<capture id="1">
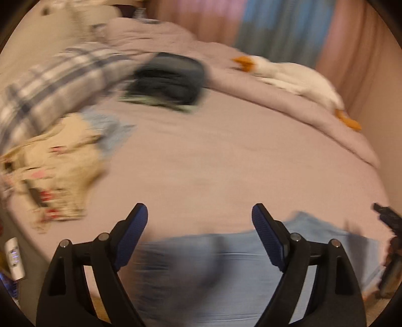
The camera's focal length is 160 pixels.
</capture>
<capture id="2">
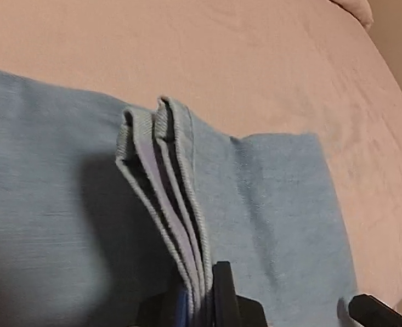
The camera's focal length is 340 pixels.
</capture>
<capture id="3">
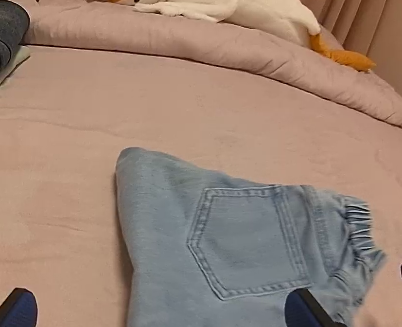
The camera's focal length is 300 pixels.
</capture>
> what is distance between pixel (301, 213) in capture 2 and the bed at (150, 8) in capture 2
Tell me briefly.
The distance is about 218 mm.
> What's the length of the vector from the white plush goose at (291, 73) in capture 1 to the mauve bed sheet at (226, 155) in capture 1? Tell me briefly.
The distance is about 707 mm.
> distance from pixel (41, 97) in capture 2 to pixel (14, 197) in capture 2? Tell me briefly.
Somewhere around 55 mm.
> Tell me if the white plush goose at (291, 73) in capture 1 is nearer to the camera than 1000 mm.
yes
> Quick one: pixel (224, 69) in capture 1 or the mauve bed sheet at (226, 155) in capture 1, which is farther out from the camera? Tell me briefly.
Pixel (224, 69) in capture 1.
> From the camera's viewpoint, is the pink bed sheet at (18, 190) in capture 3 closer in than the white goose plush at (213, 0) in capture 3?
yes
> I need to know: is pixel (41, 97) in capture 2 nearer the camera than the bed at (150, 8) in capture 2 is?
yes
